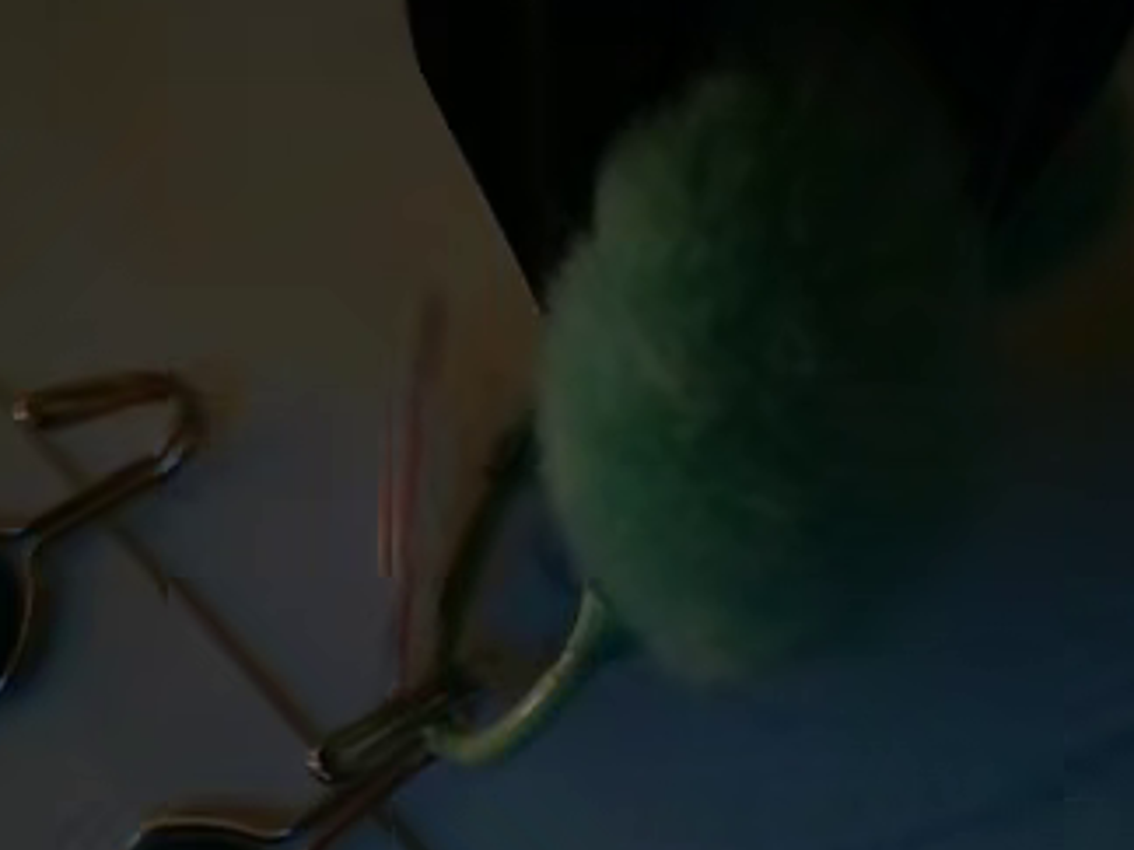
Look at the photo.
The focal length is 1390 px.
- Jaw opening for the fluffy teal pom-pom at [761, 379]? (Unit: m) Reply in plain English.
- Edge to edge, the fluffy teal pom-pom at [761, 379] spans 0.023 m.
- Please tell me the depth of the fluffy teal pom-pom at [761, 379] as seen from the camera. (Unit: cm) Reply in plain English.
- Looking through the camera, the fluffy teal pom-pom at [761, 379] is about 6.8 cm away.
